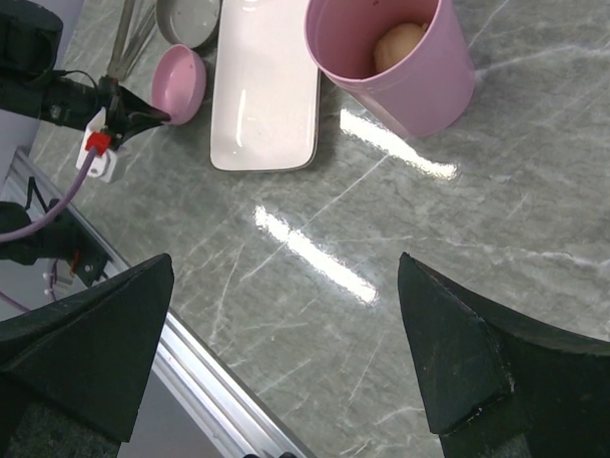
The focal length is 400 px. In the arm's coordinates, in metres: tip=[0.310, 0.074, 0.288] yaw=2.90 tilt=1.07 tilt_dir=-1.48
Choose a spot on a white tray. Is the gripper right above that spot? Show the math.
White tray: at (265, 87)
Where the gripper would land: (437, 260)
Error right in the picture ≈ -0.199 m
Error up in the picture ≈ 0.215 m
Picture right, in the arm's axes = (cos(yaw), sin(yaw)) = (cos(2.90), sin(2.90)) = (-0.971, 0.239)
Picture up, in the arm's axes = (-sin(yaw), cos(yaw)) = (-0.239, -0.971)
Move = error right * picture right + error up * picture up = -0.199 * (-0.971, 0.239) + 0.215 * (-0.239, -0.971) = (0.142, -0.256) m
Target = tip + move = (0.310, 0.074) + (0.142, -0.256) = (0.452, -0.182) m
Distance to move = sqrt(0.142^2 + (-0.256)^2) = 0.293 m
Lined up (within 0.02 m)? 0.293 >= 0.02, so no
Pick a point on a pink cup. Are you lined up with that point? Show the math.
Pink cup: at (420, 96)
Where the gripper would land: (437, 260)
Error right in the picture ≈ 0.010 m, ignoring height (the point only appears left of the landing spot because of the viewpoint)
Error up in the picture ≈ 0.129 m
Picture right, in the arm's axes = (cos(yaw), sin(yaw)) = (cos(2.90), sin(2.90)) = (-0.971, 0.239)
Picture up, in the arm's axes = (-sin(yaw), cos(yaw)) = (-0.239, -0.971)
Move = error right * picture right + error up * picture up = 0.010 * (-0.971, 0.239) + 0.129 * (-0.239, -0.971) = (-0.041, -0.123) m
Target = tip + move = (0.310, 0.074) + (-0.041, -0.123) = (0.269, -0.049) m
Distance to move = sqrt((-0.041)^2 + (-0.123)^2) = 0.130 m
Lined up (within 0.02 m)? 0.130 >= 0.02, so no
